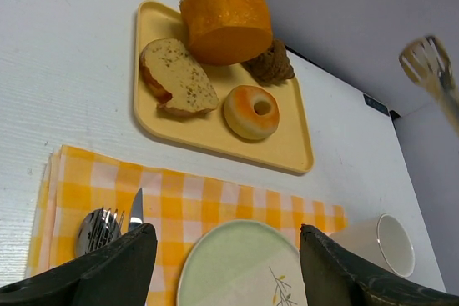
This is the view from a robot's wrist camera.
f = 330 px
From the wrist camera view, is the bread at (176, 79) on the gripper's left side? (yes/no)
yes
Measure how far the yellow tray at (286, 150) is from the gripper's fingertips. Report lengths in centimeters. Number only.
40.7
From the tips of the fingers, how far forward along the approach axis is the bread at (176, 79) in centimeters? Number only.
29.1
